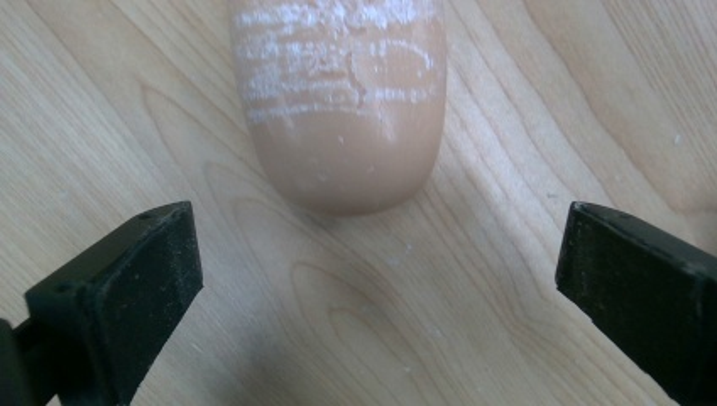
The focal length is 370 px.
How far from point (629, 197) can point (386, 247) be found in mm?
87

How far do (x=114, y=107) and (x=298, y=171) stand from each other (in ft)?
0.23

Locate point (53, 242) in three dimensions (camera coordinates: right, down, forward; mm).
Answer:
(-106, 14, 127)

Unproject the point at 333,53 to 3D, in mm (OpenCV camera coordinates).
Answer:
(-6, -37, 90)

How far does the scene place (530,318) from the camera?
5.35 inches

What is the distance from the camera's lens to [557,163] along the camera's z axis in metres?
0.12

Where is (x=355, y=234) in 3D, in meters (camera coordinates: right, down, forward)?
(-0.001, 0.011, 0.128)

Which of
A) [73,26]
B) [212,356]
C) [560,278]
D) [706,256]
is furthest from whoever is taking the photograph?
[212,356]

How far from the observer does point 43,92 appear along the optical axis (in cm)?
11.6

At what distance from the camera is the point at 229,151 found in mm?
121

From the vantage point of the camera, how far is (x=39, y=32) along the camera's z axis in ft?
0.37

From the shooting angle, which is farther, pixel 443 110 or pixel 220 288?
pixel 220 288

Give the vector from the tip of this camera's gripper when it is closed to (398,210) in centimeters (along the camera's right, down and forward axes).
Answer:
(0.5, -0.4, 1.5)

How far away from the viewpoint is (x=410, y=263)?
0.429 ft

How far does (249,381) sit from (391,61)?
12.4 centimetres

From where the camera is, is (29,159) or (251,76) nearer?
(251,76)

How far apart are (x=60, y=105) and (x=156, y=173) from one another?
0.04 metres

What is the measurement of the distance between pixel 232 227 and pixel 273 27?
67 millimetres

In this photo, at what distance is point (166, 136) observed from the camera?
0.394 ft

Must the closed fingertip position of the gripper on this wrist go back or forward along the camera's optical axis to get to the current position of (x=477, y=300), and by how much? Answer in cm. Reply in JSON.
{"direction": "forward", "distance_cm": 2.2}

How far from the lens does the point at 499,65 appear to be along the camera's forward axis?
0.12 meters

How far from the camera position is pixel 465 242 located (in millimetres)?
130

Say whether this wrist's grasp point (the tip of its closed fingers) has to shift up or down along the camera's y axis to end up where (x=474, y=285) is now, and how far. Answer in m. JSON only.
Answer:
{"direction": "down", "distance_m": 0.023}

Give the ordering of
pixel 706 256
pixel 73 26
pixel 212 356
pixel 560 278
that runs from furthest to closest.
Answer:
pixel 212 356, pixel 73 26, pixel 560 278, pixel 706 256

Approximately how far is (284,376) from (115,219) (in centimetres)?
8.3

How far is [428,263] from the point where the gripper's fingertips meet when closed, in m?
0.03
